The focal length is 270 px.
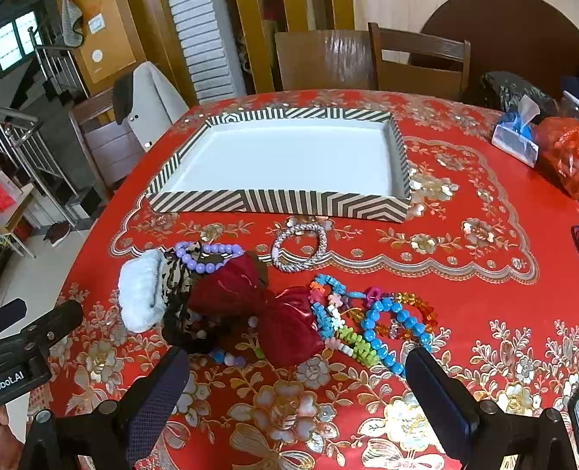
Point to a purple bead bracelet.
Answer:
(207,256)

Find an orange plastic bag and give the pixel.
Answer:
[576,159]

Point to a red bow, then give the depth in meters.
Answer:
(265,308), 0.202 meters

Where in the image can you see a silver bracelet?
(301, 248)

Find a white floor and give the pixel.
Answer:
[25,280]

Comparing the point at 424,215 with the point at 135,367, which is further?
the point at 424,215

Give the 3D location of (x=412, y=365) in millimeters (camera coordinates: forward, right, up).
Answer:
(90, 51, -52)

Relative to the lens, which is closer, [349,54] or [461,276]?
[461,276]

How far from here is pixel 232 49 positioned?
96.7 cm

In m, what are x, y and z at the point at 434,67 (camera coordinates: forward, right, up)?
(0.785, 0.554, 0.691)

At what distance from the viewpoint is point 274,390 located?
0.592 ft

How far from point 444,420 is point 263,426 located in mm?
151

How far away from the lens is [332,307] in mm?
212

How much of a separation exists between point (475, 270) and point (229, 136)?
0.428 metres

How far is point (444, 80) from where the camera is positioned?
747 millimetres

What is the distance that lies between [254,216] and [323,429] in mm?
232

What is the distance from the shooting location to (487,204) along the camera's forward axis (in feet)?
0.932

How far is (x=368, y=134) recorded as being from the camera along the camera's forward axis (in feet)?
1.321

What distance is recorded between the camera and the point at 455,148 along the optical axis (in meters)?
0.375

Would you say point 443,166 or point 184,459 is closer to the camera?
point 184,459

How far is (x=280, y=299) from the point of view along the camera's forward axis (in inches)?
8.40

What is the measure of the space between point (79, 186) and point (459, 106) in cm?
250.0

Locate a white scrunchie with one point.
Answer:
(140, 295)
